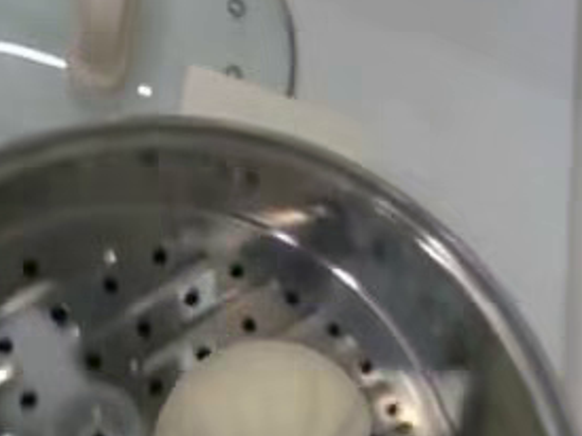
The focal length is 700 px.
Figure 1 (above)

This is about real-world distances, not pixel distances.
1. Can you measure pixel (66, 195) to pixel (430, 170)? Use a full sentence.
Pixel (430, 170) lies at a distance from pixel (66, 195) of about 334 millimetres.
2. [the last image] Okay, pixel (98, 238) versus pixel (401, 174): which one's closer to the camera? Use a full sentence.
When pixel (98, 238) and pixel (401, 174) are compared by distance to the camera, the closer is pixel (98, 238).
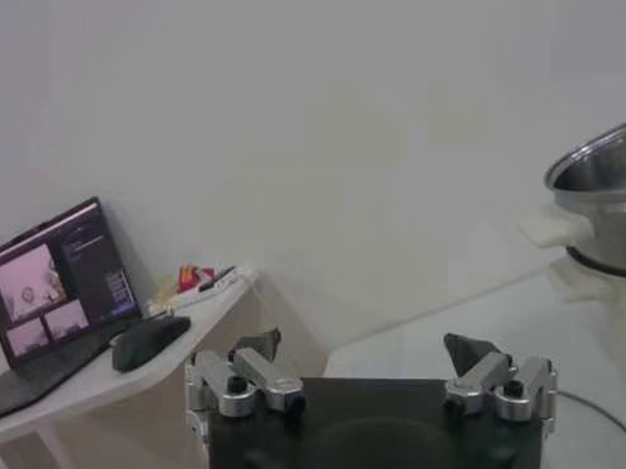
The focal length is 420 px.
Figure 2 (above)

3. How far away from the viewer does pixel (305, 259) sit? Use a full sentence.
The z-distance from the camera to pixel (305, 259) is 774 millimetres.
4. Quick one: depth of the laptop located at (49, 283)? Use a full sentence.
The z-distance from the camera to the laptop located at (49, 283) is 882 millimetres.
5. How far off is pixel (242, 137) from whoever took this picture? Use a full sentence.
The range from the camera to pixel (242, 137) is 746 millimetres.
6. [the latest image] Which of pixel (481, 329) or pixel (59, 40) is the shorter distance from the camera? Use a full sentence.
In the comparison between pixel (481, 329) and pixel (59, 40), the closer to the camera is pixel (481, 329).
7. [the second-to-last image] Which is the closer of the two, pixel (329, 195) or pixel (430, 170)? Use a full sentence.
In the depth comparison of pixel (329, 195) and pixel (430, 170), the closer one is pixel (329, 195).
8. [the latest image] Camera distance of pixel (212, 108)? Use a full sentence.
The scene depth at pixel (212, 108) is 747 millimetres.
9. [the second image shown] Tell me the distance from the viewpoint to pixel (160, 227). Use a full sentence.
From the look of it, pixel (160, 227) is 829 millimetres from the camera.
